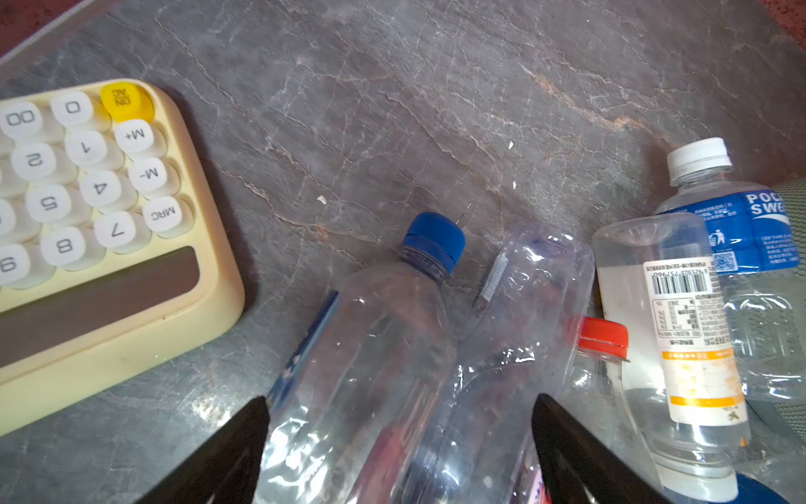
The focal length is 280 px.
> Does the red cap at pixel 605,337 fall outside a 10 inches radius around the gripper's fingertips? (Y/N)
N
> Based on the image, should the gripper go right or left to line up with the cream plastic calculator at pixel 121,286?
left
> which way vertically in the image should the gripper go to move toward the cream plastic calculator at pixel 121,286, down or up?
up
